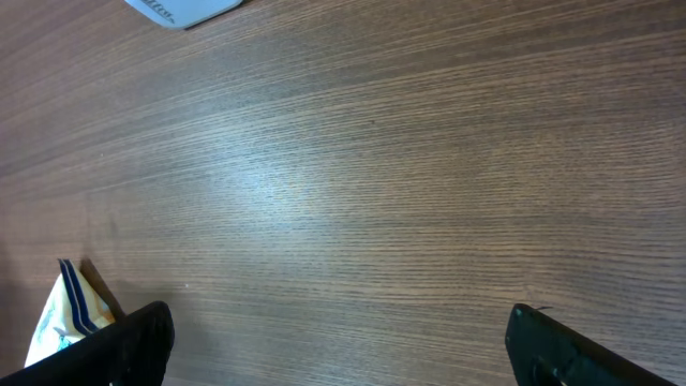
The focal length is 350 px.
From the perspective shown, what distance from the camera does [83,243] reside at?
364 millimetres

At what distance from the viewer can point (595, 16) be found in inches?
7.51

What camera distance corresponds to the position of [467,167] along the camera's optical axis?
217mm

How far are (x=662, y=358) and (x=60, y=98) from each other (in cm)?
54.7

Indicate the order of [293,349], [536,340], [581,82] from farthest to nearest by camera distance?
[293,349] > [581,82] > [536,340]

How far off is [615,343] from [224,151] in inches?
11.48

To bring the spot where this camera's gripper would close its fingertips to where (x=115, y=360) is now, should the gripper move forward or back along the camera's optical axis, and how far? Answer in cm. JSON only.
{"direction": "back", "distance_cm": 2.3}

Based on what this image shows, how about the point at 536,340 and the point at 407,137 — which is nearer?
the point at 536,340

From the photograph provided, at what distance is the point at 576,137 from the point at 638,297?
0.092 m

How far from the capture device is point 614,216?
0.618 feet

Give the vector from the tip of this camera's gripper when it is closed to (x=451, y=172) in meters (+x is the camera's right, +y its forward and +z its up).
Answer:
(0.071, 0.126, 0.047)

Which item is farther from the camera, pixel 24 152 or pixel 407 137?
pixel 24 152

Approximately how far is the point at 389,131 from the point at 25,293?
46.7 cm

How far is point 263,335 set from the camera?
0.910 ft

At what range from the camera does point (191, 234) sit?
1.001 feet

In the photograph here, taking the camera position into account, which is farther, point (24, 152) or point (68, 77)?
point (24, 152)

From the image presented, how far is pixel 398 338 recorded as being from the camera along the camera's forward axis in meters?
0.235

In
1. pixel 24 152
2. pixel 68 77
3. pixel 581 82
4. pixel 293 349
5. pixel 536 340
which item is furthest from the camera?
pixel 24 152

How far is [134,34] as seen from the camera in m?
0.331

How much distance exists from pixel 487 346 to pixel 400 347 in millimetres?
55

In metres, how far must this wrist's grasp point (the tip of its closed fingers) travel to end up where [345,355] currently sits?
0.177

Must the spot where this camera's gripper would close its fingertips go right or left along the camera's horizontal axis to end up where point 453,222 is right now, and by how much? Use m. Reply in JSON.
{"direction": "right", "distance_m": 0.073}

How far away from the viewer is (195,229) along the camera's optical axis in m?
0.303

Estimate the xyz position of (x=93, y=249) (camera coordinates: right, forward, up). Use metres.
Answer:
(-0.255, 0.357, -0.059)

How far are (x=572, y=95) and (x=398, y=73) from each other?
0.103 metres

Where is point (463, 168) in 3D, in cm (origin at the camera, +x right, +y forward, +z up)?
(7.8, 21.8, 1.5)

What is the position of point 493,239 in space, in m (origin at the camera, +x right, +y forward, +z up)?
(0.094, 0.212, -0.029)
